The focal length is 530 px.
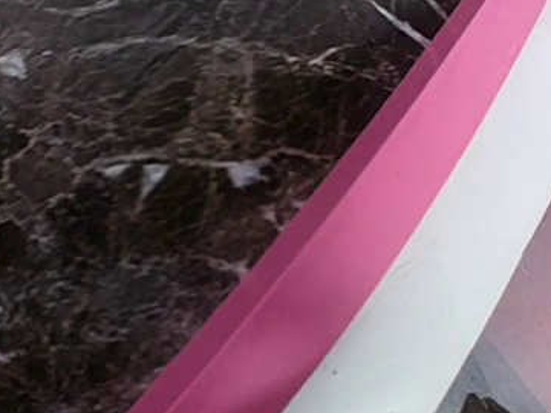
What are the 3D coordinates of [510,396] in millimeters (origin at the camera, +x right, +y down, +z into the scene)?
(82, 67, 164)

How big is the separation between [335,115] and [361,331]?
0.191ft

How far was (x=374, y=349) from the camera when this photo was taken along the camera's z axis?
139 mm

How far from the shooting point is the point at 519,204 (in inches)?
6.65

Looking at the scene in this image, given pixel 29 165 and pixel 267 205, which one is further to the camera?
pixel 267 205

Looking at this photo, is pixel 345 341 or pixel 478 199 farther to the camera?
pixel 478 199

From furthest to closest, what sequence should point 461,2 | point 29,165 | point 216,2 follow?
point 461,2, point 216,2, point 29,165

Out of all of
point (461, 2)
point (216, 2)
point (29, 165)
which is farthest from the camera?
point (461, 2)

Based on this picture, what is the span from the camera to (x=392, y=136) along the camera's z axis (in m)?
0.128

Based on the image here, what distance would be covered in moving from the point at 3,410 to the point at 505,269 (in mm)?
152

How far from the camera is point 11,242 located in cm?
10.3

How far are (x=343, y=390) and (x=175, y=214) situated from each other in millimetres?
65

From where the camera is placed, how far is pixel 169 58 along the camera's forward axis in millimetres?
121

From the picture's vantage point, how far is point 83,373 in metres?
0.107

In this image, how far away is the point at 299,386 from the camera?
11.5 centimetres

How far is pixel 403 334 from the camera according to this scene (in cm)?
14.4

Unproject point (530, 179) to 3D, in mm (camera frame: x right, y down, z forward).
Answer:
(91, -8, 172)

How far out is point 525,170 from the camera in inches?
6.74

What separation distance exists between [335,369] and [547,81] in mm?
135

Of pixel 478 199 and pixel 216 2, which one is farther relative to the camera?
pixel 478 199

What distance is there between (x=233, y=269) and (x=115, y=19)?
0.066m

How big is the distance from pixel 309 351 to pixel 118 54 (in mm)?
82

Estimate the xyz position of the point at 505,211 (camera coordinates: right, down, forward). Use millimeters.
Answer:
(77, 3, 165)
